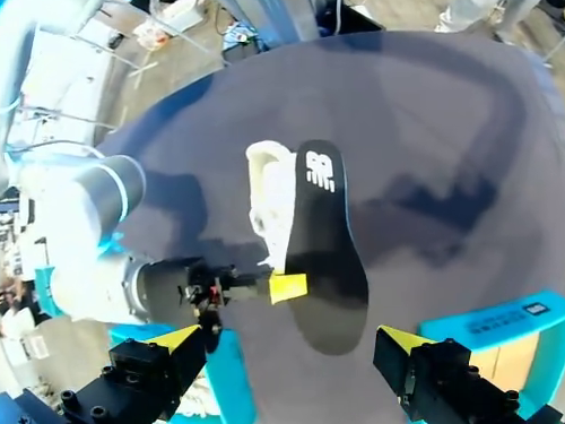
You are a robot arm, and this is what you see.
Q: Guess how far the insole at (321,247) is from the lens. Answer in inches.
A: That's 9.6 inches.
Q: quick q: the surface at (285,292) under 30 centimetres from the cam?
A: yes
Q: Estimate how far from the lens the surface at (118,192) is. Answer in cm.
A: Depth: 27.3 centimetres.
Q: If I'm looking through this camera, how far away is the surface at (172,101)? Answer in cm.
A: Roughly 58.0 centimetres.
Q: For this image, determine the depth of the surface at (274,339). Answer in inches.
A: That's 18.4 inches.
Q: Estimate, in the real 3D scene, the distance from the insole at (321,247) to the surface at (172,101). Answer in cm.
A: roughly 60.6 centimetres
